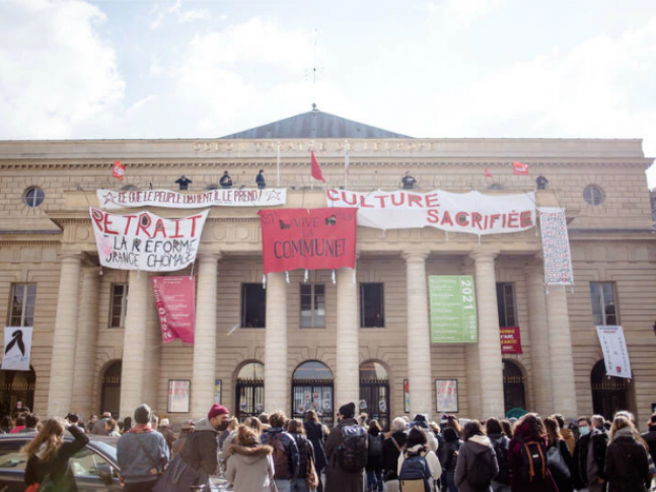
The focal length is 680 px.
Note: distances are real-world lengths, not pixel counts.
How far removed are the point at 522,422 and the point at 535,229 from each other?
18.3m

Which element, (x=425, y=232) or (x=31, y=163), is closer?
(x=425, y=232)

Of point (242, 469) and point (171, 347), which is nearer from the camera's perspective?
point (242, 469)

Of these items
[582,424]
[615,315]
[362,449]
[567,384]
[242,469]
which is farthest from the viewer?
[615,315]

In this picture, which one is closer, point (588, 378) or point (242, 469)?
point (242, 469)

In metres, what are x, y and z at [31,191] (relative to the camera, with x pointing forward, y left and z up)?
(32.03, 14.00, 2.59)

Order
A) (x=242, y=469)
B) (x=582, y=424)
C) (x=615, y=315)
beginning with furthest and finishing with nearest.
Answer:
(x=615, y=315), (x=582, y=424), (x=242, y=469)

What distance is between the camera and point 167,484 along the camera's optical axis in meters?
7.86

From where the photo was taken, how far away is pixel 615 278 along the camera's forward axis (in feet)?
98.1

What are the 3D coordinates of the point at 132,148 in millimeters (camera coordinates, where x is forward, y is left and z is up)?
(32177, 9270, 4611)

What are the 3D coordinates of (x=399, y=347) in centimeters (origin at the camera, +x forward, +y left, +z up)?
(2842, -299, -421)

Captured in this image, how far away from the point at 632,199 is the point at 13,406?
29.5 meters

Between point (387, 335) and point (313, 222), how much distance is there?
6.54 meters

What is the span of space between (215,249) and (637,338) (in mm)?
18301

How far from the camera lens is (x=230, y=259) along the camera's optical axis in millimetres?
27946

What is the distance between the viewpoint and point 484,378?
24671 millimetres

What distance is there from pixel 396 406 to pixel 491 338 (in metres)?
5.33

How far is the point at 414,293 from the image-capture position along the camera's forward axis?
2517 centimetres

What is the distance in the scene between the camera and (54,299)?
29859mm

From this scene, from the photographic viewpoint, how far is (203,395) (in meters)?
24.0

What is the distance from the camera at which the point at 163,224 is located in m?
25.3

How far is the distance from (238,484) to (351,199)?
18.1 metres

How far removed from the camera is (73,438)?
7.76 metres
